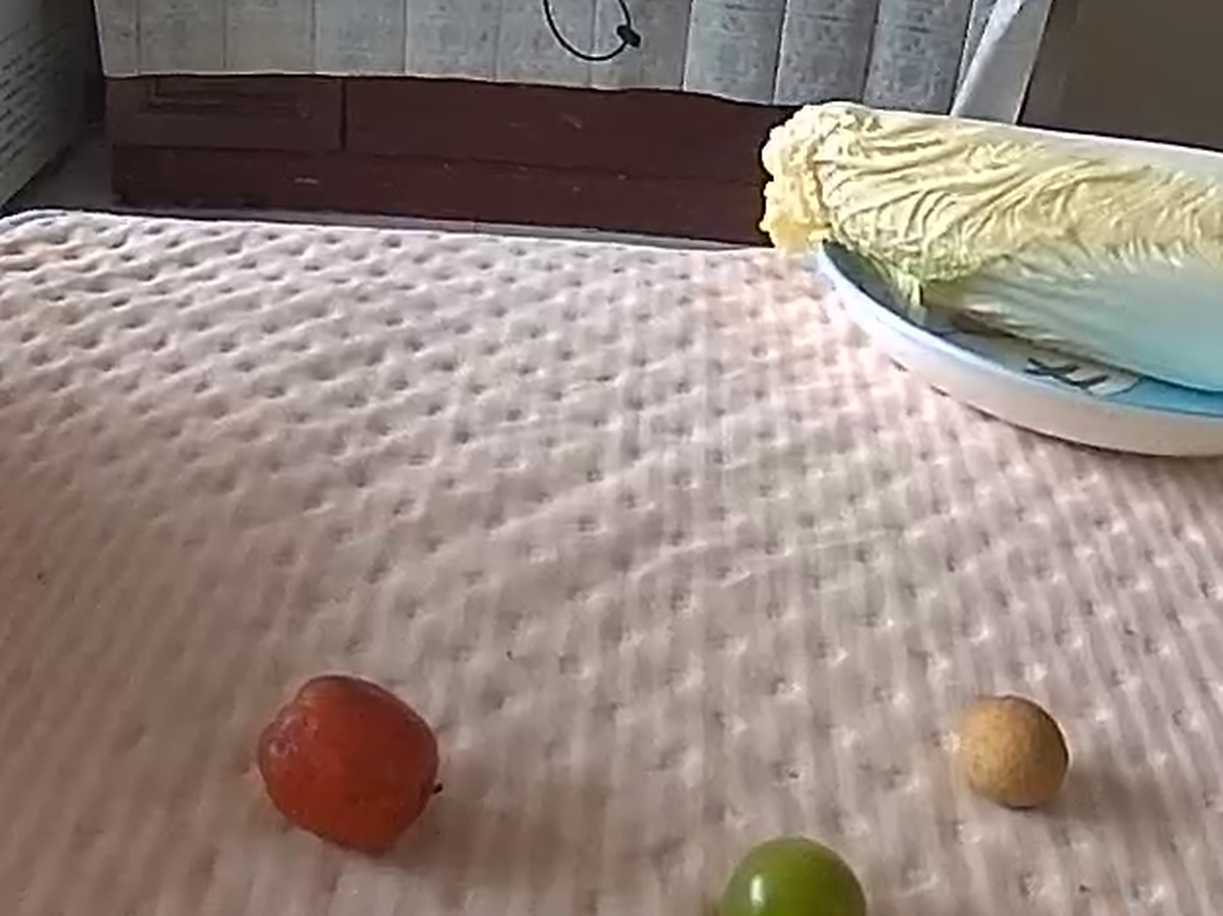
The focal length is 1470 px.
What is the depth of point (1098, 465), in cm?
45.0
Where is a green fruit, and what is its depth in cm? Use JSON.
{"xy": [796, 907], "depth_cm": 25.5}
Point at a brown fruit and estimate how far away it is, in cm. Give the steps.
Position in the image: (350, 764)
Opposite edges: (282, 708), (415, 819)
Apparent size = sqrt((415 - 282)**2 + (819 - 708)**2) = 173 px
Actual size ~ 3.3 cm
Distance = focal length * actual size / apparent size = 1470 * 3.3 / 173 = 28.0 cm
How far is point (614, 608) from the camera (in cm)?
35.5
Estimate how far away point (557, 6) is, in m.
1.611
